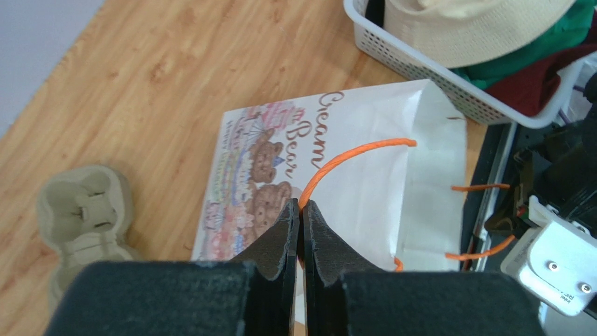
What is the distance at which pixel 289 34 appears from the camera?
540mm

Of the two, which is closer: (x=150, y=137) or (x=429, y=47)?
(x=429, y=47)

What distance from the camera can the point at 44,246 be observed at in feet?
1.41

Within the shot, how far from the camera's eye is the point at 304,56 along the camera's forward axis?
533 mm

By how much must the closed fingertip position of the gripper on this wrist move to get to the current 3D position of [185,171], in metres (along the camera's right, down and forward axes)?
(-0.181, -0.019, 0.322)

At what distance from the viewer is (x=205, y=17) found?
534 mm

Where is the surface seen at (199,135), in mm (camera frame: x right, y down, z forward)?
(-165, -57, 486)

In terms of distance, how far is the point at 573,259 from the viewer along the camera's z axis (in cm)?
18.4

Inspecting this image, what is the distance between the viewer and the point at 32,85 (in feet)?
1.54

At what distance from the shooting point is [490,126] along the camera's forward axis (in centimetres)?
53.1

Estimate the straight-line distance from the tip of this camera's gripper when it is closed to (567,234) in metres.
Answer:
0.17

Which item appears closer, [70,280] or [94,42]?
[70,280]

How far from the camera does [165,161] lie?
472 mm

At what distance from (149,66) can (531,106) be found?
598 mm

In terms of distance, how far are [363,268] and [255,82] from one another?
19.01 inches

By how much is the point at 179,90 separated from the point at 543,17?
520 mm

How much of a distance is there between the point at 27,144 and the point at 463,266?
705mm

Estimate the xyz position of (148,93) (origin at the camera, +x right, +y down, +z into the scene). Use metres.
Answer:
(-0.253, -0.126, 0.494)

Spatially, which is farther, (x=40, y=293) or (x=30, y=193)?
(x=30, y=193)

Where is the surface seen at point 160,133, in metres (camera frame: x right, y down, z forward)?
(-0.228, -0.059, 0.481)

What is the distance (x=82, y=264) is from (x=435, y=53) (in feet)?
1.83

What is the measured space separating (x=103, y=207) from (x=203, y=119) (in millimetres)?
193

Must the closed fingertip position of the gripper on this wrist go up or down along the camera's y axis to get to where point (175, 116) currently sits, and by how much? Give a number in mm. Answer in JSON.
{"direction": "up", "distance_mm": 106}

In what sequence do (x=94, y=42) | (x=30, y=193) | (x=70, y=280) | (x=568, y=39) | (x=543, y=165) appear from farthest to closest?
(x=94, y=42)
(x=30, y=193)
(x=568, y=39)
(x=70, y=280)
(x=543, y=165)

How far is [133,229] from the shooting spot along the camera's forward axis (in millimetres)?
445

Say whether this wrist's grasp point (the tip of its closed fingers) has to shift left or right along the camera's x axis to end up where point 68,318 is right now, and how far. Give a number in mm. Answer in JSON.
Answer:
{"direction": "left", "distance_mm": 22}

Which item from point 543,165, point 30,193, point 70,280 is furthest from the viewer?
point 30,193
